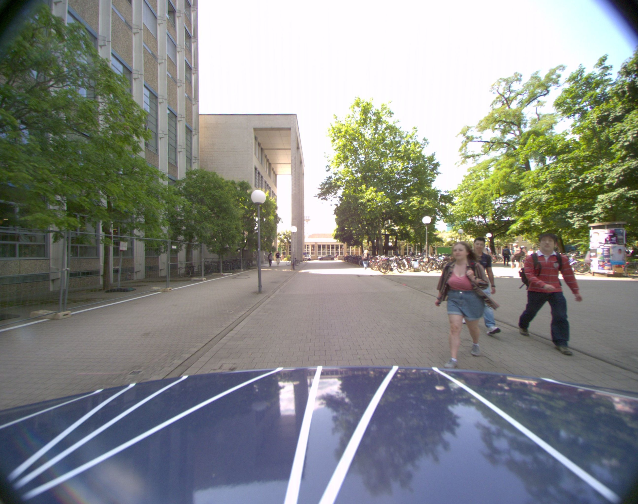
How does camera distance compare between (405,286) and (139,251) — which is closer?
(405,286)

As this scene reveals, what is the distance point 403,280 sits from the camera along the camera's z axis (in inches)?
477

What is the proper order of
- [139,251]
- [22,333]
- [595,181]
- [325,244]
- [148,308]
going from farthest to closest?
[325,244]
[139,251]
[595,181]
[148,308]
[22,333]

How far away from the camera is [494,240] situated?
4620 cm

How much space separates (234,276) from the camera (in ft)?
51.1

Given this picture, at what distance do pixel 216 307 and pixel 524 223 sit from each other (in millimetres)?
21095

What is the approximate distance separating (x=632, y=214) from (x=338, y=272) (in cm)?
1869

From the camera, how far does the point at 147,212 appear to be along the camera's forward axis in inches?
346

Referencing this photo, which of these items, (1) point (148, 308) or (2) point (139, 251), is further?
(2) point (139, 251)

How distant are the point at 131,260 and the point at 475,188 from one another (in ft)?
111

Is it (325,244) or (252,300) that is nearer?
(252,300)

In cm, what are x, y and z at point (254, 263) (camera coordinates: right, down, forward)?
(-799, 108, 2715)

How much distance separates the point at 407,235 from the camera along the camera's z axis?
31.3 m

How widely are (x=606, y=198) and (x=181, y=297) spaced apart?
20.7 m

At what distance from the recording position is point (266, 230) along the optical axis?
63.9 ft

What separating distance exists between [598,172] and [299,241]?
28134mm

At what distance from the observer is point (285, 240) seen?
181 feet

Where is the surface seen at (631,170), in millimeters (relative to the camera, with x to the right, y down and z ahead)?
(14852, -4010, 10701)

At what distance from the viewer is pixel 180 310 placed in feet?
20.9

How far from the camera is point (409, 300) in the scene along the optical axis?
7530 mm

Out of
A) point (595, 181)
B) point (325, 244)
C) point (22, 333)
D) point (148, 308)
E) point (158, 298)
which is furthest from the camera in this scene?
point (325, 244)

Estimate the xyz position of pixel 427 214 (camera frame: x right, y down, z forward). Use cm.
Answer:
(1084, -407, 2270)

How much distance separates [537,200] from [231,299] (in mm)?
18033
